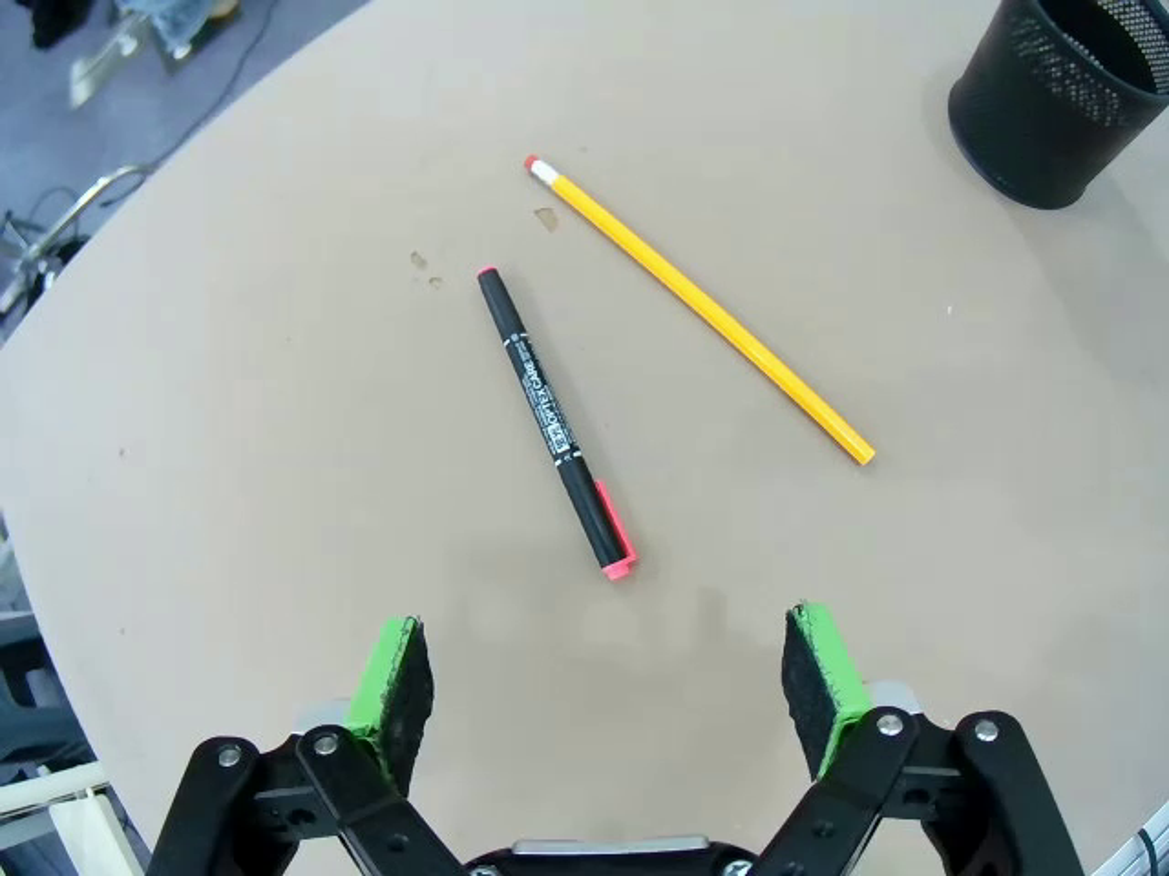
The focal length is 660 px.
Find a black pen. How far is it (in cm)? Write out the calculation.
Position in the image: (552, 420)
Edges: (480, 275), (624, 576)
Size in the image = √((624 - 480)² + (576 - 275)²) = 334 px
Real size ≈ 13.2 cm
Distance = focal length × real size / size in the image = 660 × 13.2 / 334 = 26.1 cm
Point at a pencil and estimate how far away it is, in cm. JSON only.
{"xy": [704, 311], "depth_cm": 24.9}
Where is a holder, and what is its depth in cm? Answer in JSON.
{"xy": [1060, 101], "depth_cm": 16.9}
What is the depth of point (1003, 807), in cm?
7.1
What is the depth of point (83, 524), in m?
0.292
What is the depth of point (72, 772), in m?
0.673
